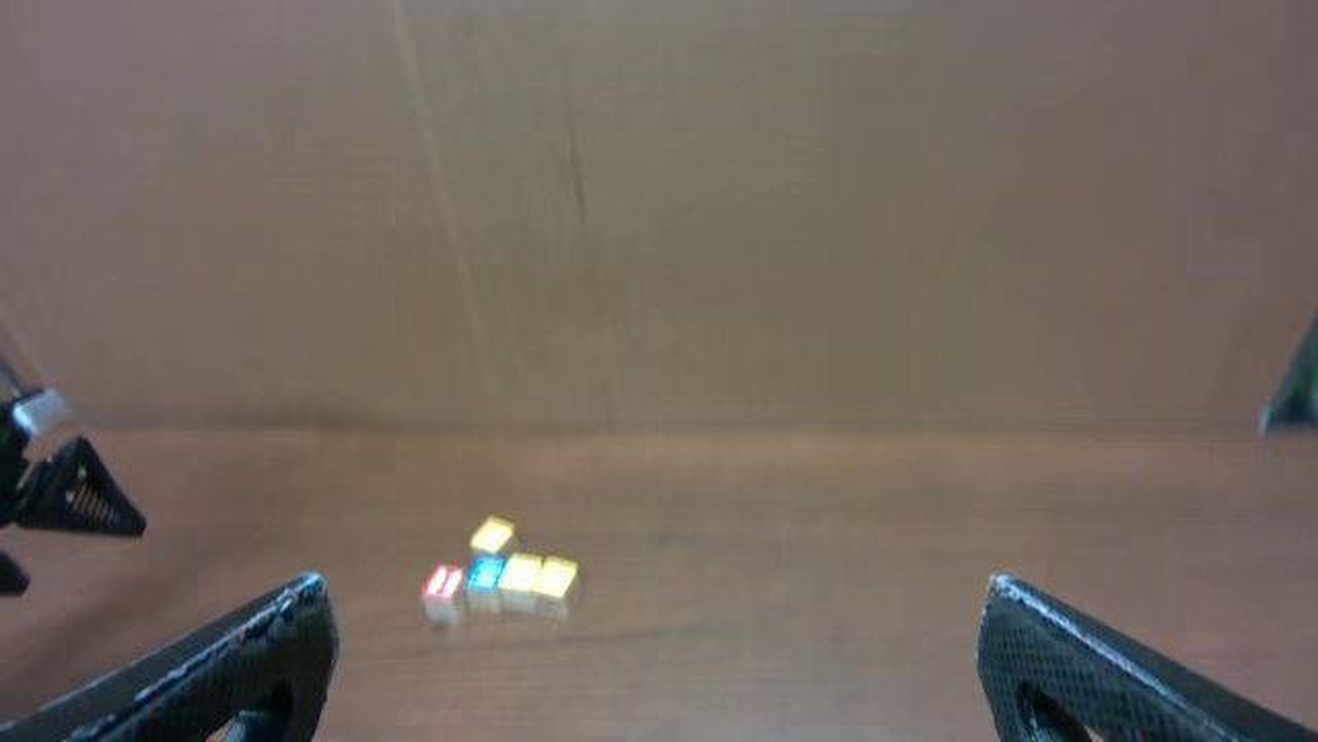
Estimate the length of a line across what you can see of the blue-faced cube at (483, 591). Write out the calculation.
True span: about 4.5 cm
Edge pixels: (482, 611), (486, 557)
Span in pixels = sqrt((486 - 482)^2 + (611 - 557)^2) = 54 px
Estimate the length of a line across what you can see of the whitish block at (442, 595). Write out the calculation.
True span: about 4.8 cm
Edge pixels: (442, 565), (442, 623)
Span in pixels = 623 - 565 = 58 px
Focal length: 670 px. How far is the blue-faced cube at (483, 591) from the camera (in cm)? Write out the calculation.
Distance = focal length * true span / span in pixels = 670 * 4.5 / 54 = 55.8 cm
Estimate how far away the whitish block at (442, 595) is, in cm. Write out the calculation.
Distance = focal length * true span / span in pixels = 670 * 4.8 / 58 = 55.4 cm
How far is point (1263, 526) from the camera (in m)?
0.572
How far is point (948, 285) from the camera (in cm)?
63.9
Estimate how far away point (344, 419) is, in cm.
84.2
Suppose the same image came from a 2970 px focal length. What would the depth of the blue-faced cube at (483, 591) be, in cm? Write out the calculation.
Distance = focal length * true span / span in pixels = 2970 * 4.5 / 54 = 247.5 cm
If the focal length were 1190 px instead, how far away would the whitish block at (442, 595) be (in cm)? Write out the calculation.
Distance = focal length * true span / span in pixels = 1190 * 4.8 / 58 = 98.5 cm
